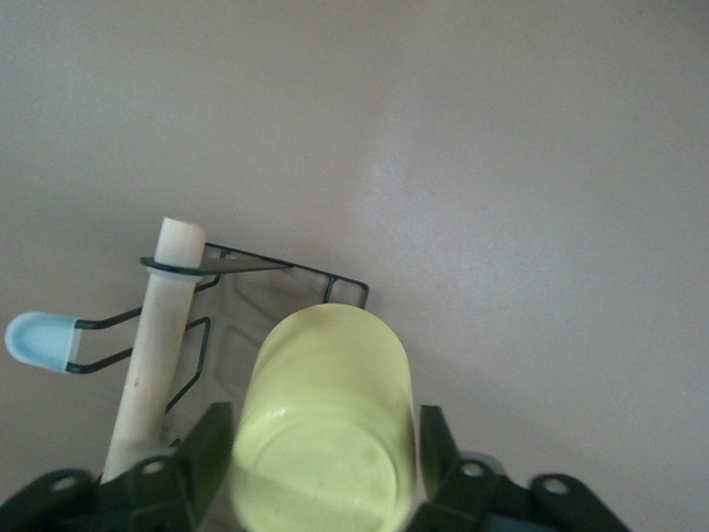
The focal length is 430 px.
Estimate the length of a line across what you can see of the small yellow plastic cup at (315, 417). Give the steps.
Physical span ≈ 5.5 cm
Edges: (240, 417), (413, 417)
Span in the image = 413 - 240 = 173 px
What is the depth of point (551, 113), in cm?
30.2
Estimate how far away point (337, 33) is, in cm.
30.6
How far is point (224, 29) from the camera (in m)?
0.308
